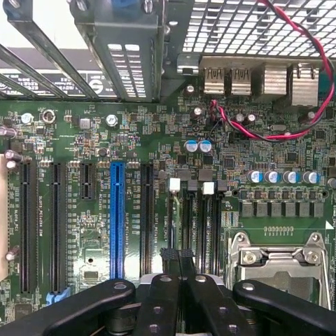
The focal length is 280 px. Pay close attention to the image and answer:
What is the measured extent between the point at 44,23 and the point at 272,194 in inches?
6.78

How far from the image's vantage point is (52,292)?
0.607ft

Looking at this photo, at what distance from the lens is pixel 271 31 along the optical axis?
5.15 inches

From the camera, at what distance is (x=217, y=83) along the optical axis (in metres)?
0.18

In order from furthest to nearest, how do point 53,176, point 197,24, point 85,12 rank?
1. point 53,176
2. point 197,24
3. point 85,12

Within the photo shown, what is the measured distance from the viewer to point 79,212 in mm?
193

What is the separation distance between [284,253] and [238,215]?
0.139 feet

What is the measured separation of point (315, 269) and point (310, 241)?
0.02m

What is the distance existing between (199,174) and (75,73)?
10.2 centimetres

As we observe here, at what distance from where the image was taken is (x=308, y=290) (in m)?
0.20

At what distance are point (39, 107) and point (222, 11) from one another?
0.14m

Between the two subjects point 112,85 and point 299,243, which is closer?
point 112,85

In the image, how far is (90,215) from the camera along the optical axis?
19.4 cm

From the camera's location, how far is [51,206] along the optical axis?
189 millimetres

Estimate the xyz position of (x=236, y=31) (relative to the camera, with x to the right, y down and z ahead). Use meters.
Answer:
(0.033, -0.065, 0.132)

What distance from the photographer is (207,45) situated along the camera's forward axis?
14.8 cm

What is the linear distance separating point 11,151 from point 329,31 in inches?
7.64

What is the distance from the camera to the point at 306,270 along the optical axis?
0.19 meters

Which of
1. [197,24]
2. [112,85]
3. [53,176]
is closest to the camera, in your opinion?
[197,24]

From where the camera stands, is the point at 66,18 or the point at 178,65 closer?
the point at 66,18

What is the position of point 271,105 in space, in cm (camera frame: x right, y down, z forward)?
(7.4, -4.5, 19.7)

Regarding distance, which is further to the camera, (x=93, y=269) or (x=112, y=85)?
(x=93, y=269)

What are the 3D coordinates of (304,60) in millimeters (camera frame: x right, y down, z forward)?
(81, -64, 164)
